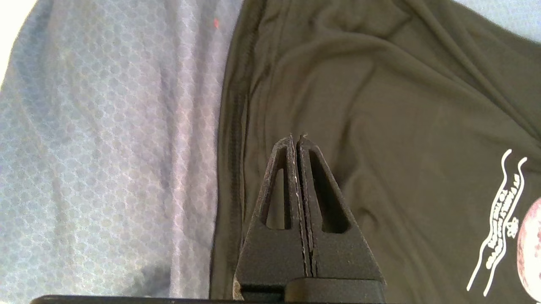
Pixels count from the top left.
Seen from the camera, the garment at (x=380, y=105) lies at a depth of 23.3 centimeters.
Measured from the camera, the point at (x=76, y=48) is 18.0 centimeters away.
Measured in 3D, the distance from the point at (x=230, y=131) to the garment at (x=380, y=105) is 13.0 centimeters.
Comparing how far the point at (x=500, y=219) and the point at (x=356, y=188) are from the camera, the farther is the point at (x=500, y=219).
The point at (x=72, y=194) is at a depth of 17.5 centimeters.
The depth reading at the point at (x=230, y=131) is 19.5 centimeters.
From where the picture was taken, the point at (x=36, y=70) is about 19.0 centimeters away.
